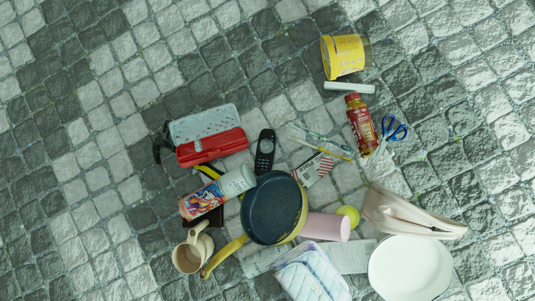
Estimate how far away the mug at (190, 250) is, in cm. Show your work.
Edge pixels: (209, 222), (173, 265)
Real span ≈ 15.0 cm
Apparent span = sqrt((209 - 173)^2 + (265 - 222)^2) = 56 px
Focal length ≈ 380 px
Depth = focal length * real span / apparent span = 380 * 15.0 / 56 = 101.8 cm
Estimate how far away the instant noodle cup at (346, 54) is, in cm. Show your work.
Edge pixels: (321, 56), (372, 56)
Real span ≈ 13.5 cm
Apparent span = 372 - 321 = 51 px
Depth = focal length * real span / apparent span = 380 * 13.5 / 51 = 100.6 cm
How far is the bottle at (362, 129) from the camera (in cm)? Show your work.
Edge pixels: (349, 93), (371, 155)
Real span ≈ 17.4 cm
Apparent span = sqrt((371 - 349)^2 + (155 - 93)^2) = 66 px
Depth = focal length * real span / apparent span = 380 * 17.4 / 66 = 100.2 cm
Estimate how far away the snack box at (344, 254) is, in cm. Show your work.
Edge pixels: (318, 245), (377, 241)
Real span ≈ 15.3 cm
Apparent span = sqrt((377 - 318)^2 + (245 - 241)^2) = 59 px
Depth = focal length * real span / apparent span = 380 * 15.3 / 59 = 98.5 cm
